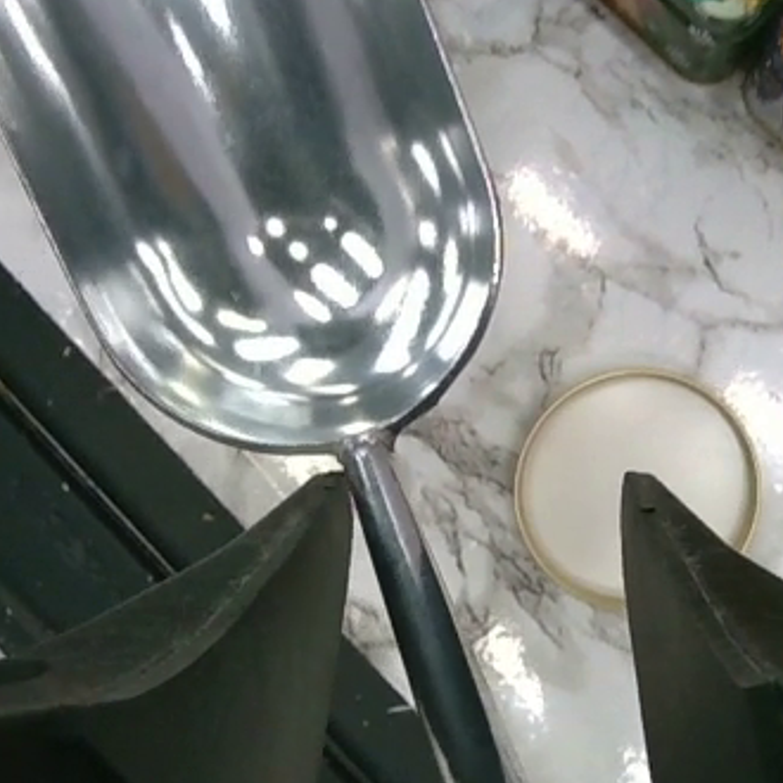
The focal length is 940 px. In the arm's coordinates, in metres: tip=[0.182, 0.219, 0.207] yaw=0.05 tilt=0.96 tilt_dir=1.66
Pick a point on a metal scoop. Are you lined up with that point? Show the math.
Metal scoop: pixel (186, 5)
Where the gripper would land if it went straight down: (533, 473)
Gap right in the image ≈ -0.036 m
Gap up in the image ≈ 0.066 m
Image right, in the arm's axes = (cos(yaw), sin(yaw)) = (cos(0.05), sin(0.05)) = (0.999, 0.050)
Image up, in the arm's axes = (-sin(yaw), cos(yaw)) = (-0.050, 0.999)
Move = gap right × image right + gap up × image up = -0.036 × (0.999, 0.050) + 0.066 × (-0.050, 0.999) = (-0.039, 0.064) m
Target = tip + move = (0.182, 0.219) + (-0.039, 0.064) = (0.143, 0.283) m
Length of the move = √((-0.039)² + 0.064²) = 0.075 m
Lined up (within 0.02 m)? 0.075 ≥ 0.02, so no
